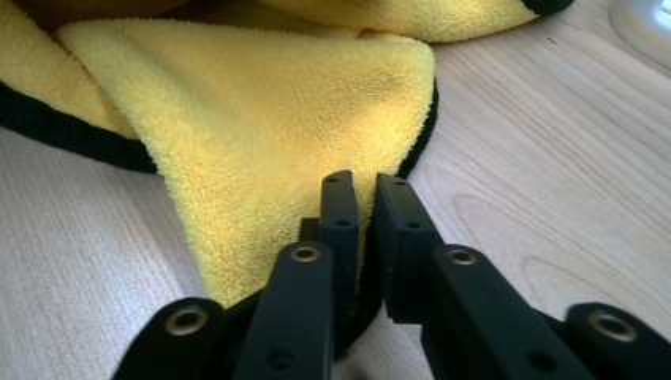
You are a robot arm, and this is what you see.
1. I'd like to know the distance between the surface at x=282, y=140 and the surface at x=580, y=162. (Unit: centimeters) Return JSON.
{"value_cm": 12}
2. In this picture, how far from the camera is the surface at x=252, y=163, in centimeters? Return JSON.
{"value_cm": 10}
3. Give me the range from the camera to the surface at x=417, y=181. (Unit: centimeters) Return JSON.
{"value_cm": 12}
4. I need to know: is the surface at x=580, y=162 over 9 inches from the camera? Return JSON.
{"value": false}
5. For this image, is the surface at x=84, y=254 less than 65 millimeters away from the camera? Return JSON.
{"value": false}
